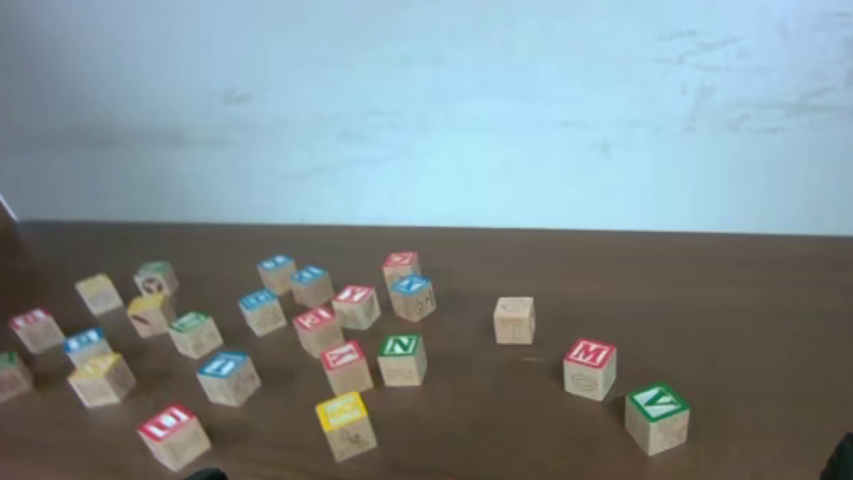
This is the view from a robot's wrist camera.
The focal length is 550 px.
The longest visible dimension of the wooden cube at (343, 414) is 4.2 cm.
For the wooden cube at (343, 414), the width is 2.9 cm.
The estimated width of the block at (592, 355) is 3.7 cm.
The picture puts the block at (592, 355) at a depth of 40.5 cm.
